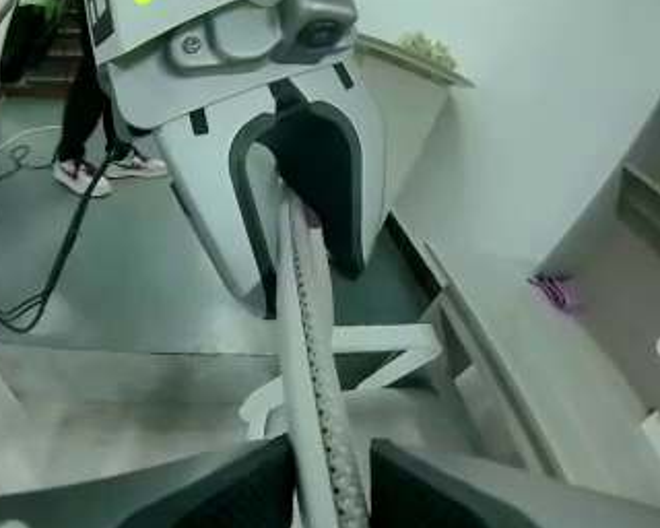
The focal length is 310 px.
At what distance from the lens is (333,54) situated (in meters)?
0.127

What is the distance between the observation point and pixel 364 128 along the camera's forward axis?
0.144 metres

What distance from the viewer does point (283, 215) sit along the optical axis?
16.6cm

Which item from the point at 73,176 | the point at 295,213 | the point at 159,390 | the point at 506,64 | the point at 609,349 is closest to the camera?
the point at 295,213

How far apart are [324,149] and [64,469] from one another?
1070mm

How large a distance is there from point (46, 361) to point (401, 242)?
140.0 centimetres

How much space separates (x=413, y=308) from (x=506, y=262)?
0.522 metres

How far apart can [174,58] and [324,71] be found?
67mm

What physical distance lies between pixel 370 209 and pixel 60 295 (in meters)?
0.984

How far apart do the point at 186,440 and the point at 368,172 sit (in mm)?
990

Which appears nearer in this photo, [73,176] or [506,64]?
[506,64]

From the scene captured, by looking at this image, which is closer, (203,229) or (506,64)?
(203,229)

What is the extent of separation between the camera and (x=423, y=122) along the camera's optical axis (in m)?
0.939

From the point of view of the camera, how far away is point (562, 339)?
534 millimetres

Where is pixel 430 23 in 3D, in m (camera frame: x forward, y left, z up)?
(1.345, -0.500, 1.224)

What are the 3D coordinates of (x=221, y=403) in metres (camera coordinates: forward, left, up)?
(0.935, 0.357, -0.454)

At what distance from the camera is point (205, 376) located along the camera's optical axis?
2.696 ft

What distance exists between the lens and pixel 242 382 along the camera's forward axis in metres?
0.885

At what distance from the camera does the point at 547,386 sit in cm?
41.4

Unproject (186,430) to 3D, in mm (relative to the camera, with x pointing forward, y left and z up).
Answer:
(836, 445, -507)

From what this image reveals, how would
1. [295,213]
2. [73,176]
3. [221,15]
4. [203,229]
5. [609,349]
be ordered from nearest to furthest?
1. [221,15]
2. [203,229]
3. [295,213]
4. [609,349]
5. [73,176]

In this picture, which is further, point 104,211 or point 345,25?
point 104,211

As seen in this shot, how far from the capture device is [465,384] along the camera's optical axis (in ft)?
3.011
